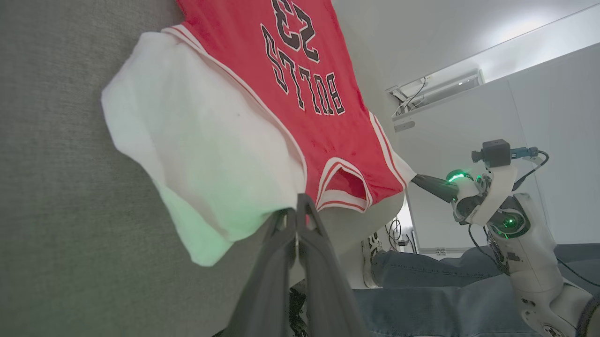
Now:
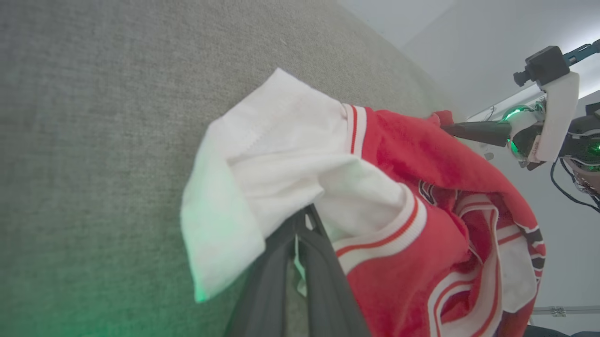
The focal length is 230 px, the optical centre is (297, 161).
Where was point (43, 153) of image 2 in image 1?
out of view
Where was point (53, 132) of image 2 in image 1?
out of view
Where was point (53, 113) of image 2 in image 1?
out of view
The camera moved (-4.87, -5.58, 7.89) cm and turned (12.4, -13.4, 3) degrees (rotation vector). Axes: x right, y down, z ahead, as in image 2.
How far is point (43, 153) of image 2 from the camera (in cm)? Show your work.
Same point in image 1: out of view, so can't triangulate
Depth ≈ 6.8 cm
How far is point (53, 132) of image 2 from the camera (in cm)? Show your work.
Same point in image 1: out of view, so can't triangulate
Depth ≈ 7.1 cm
